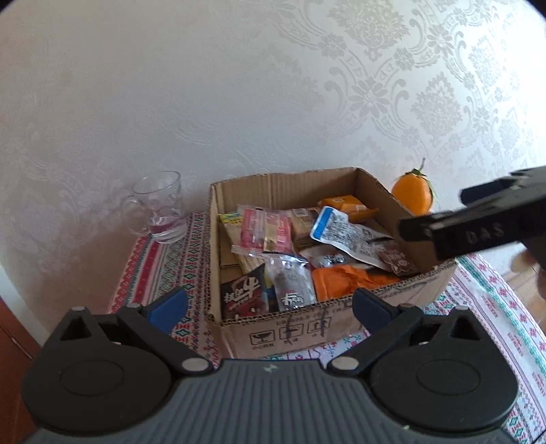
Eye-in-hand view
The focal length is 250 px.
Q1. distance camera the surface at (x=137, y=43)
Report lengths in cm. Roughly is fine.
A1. 28 centimeters

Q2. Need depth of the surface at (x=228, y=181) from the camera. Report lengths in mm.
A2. 376 millimeters

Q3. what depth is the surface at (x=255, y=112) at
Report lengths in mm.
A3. 375 millimeters

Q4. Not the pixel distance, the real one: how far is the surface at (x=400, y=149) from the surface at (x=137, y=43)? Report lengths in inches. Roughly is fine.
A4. 20 inches

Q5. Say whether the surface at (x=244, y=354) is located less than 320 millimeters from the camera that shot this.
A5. yes

